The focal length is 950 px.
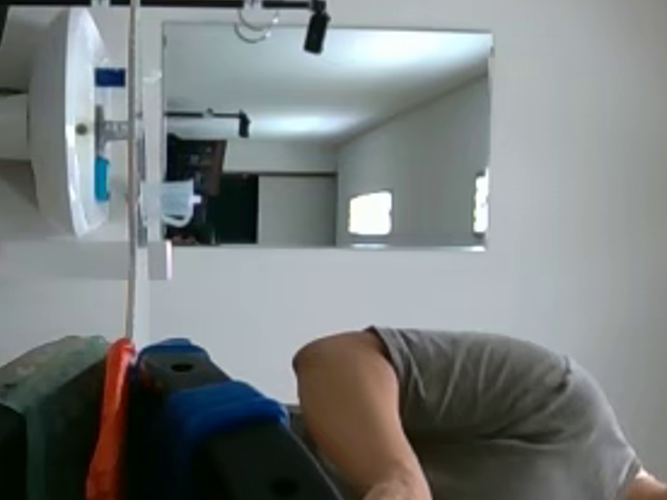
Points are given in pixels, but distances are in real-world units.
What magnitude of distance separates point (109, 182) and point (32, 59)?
1.167 ft

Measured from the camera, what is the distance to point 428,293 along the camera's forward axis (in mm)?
2568

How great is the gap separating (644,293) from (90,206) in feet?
4.820

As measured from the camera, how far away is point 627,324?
8.601ft

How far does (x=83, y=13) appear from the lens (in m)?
2.150

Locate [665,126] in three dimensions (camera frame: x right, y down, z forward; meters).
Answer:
(0.855, -0.314, 2.623)

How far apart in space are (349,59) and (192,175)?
52.6 centimetres

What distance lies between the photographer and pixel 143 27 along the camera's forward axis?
8.058 ft

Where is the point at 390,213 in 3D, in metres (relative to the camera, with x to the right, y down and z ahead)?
(0.151, -0.097, 2.719)

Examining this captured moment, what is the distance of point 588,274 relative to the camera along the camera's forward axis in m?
2.607

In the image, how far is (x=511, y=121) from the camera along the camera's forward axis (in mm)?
2573

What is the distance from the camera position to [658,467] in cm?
264.1

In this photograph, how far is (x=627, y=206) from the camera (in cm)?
261.5

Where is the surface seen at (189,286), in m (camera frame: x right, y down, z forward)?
(-0.383, 0.097, 2.483)

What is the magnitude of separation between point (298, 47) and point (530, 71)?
0.602 m

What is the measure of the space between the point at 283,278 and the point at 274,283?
29mm

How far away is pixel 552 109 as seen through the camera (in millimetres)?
2585
